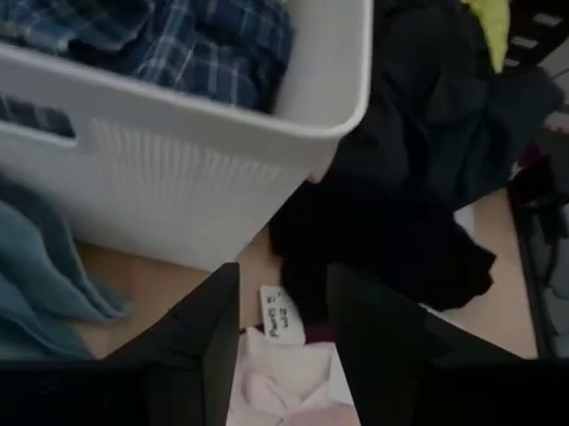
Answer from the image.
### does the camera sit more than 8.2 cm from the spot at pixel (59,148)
Yes

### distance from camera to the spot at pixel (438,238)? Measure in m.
~0.337 m

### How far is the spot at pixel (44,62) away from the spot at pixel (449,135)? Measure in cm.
~34.2 cm

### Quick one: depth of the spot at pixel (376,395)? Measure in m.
~0.077 m

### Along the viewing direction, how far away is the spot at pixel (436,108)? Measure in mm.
~360 mm

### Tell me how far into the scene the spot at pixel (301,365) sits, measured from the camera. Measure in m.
~0.304 m

